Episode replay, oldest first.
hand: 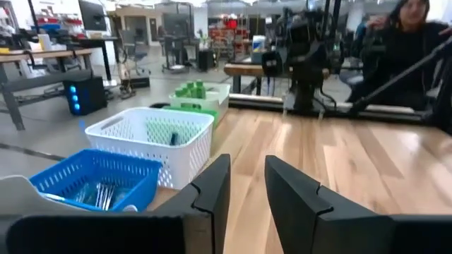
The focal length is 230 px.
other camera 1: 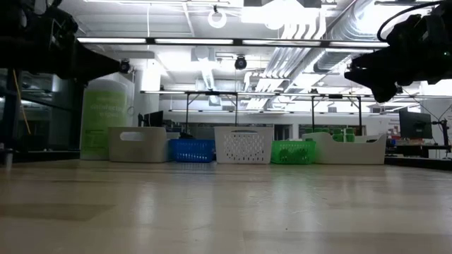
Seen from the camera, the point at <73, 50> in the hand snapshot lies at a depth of 3.32 meters.
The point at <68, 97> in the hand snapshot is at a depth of 3.23 meters.
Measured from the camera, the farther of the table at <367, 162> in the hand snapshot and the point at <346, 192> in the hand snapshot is the table at <367, 162> in the hand snapshot.
